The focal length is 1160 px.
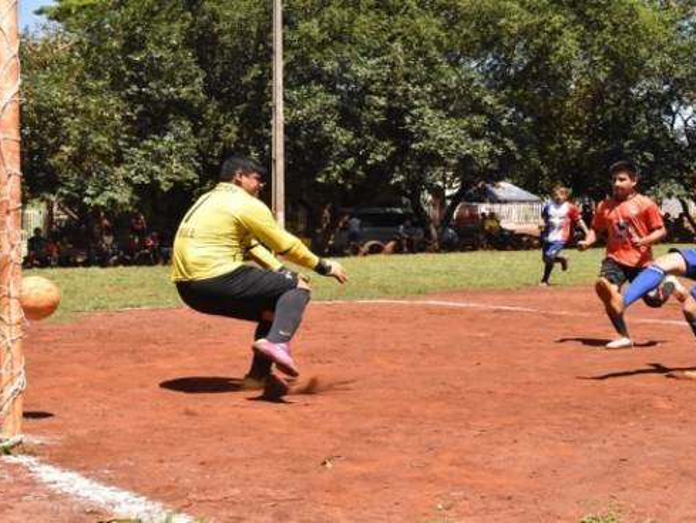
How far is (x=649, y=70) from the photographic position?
4203 cm

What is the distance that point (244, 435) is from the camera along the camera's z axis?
6854mm

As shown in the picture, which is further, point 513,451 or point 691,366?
point 691,366

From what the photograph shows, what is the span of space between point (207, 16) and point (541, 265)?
12746 mm

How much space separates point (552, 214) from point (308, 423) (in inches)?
525

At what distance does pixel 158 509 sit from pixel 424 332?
25.7 ft

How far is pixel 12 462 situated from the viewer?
6.11 metres

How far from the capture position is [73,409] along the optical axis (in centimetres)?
771

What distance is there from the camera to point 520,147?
3929 centimetres

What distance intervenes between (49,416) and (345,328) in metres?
6.11

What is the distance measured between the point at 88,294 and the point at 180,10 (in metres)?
17.1

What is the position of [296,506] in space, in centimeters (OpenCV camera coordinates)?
(-23, 110, 518)

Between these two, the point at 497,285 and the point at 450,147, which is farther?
the point at 450,147

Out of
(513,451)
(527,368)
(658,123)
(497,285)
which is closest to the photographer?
(513,451)

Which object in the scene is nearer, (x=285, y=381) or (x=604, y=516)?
(x=604, y=516)

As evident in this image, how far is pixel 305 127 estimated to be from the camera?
113 feet

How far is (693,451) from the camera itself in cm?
638

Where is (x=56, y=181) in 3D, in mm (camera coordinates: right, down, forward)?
(-7894, -2157, 31186)

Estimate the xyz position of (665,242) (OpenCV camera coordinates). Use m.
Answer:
(12.33, -0.72, 45.18)

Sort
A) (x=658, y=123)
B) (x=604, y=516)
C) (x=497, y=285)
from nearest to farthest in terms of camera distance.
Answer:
(x=604, y=516), (x=497, y=285), (x=658, y=123)

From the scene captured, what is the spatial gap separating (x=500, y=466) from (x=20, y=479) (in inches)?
95.4

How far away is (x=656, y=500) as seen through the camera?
529 cm

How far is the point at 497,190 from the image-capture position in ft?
178
